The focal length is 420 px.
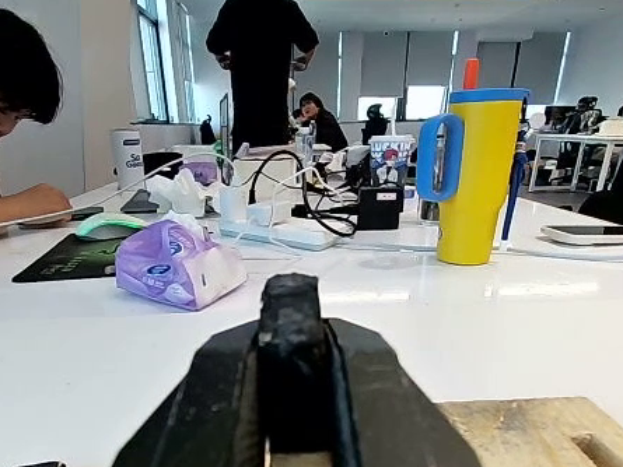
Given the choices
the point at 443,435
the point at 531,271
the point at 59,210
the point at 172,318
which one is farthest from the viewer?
the point at 59,210

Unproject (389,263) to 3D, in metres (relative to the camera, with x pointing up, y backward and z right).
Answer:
(-0.035, -0.478, 0.088)

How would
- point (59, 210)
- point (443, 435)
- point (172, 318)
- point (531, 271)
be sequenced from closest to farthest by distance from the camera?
point (443, 435), point (172, 318), point (531, 271), point (59, 210)

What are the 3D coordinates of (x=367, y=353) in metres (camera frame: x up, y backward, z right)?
(-0.021, -0.074, 0.010)

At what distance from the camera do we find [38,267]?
1.491 feet

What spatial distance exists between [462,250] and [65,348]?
0.398 metres

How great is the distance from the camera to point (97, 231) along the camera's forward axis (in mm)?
583

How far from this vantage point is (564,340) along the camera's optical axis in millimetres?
308

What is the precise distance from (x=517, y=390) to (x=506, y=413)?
68mm

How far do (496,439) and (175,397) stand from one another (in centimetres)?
16.3

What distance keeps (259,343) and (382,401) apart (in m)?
0.027

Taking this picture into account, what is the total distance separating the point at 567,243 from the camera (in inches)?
21.96

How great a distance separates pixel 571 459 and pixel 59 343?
1.053 feet

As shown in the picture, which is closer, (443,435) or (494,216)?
(443,435)

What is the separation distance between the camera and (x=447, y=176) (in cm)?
48.1

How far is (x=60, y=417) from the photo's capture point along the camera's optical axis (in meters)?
0.218

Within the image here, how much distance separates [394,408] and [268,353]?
2.6 cm

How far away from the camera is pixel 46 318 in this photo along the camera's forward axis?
33.5 cm

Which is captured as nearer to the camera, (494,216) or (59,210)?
(494,216)

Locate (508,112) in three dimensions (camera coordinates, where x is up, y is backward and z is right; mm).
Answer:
(119, -465, 198)

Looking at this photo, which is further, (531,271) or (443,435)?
(531,271)

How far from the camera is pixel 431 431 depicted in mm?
57

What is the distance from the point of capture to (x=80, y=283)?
1.345ft
